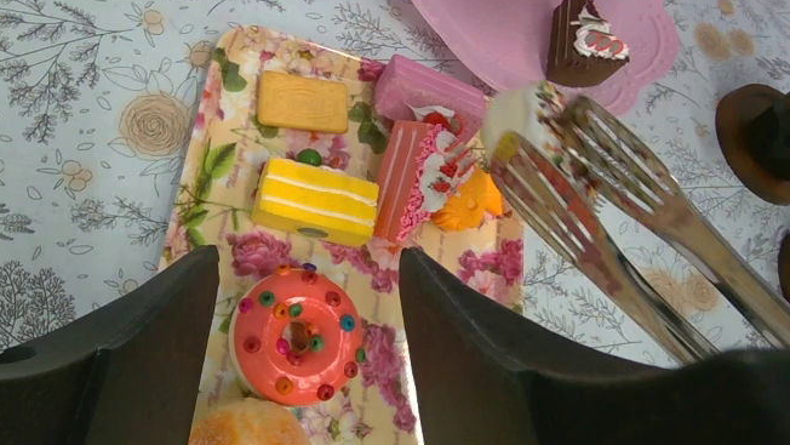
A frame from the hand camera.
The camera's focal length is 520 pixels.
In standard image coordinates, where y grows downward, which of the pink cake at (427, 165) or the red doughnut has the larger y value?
the red doughnut
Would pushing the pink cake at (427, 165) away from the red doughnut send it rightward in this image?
yes
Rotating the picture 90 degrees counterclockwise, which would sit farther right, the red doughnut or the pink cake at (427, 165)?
the red doughnut
